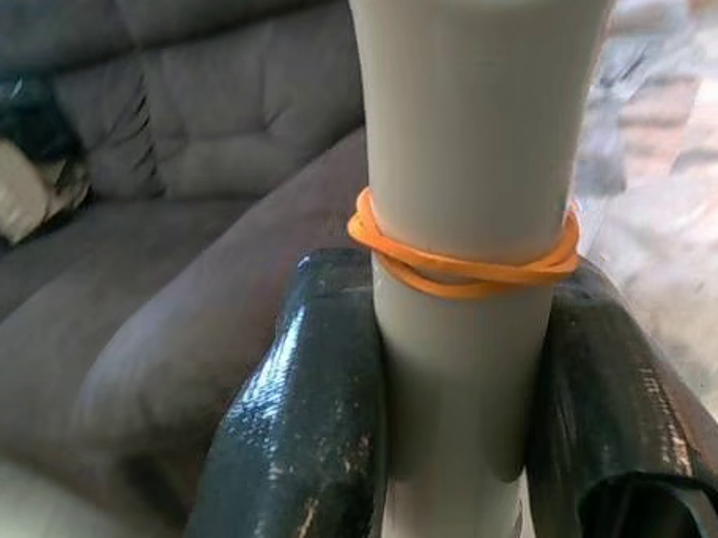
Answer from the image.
Question: At what distance from the camera does the broom handle at (463,254) appear? (Unit: centimetres)
Answer: 6.2 centimetres.

Question: At what distance from the camera does the surface at (506,252) appear? (Unit: centimetres)
Answer: 6.2 centimetres.

Question: At what distance from the camera does the surface at (391,370) appear? (Unit: centimetres)
Answer: 7.5 centimetres.

Question: At what distance from the camera does the surface at (421,227) appear? (Unit: centimetres)
Answer: 6.2 centimetres.

Question: At what distance from the camera does the surface at (3,379) appear? (Unit: centimetres)
Answer: 102.6 centimetres.

